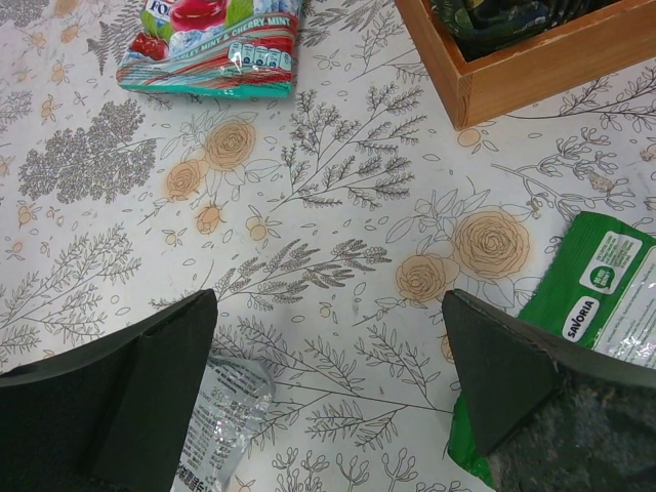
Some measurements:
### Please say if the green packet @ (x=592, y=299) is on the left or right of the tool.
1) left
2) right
2) right

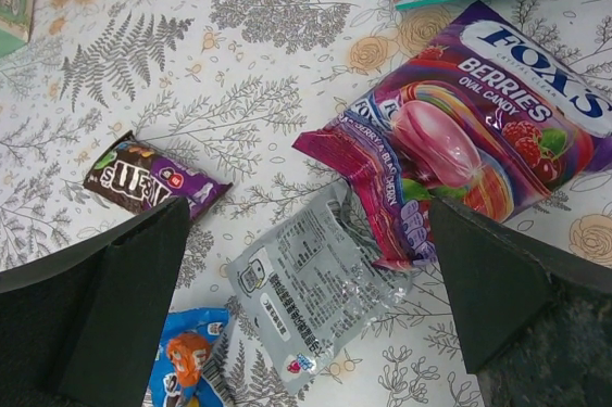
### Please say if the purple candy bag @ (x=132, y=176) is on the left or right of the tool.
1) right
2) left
2) left

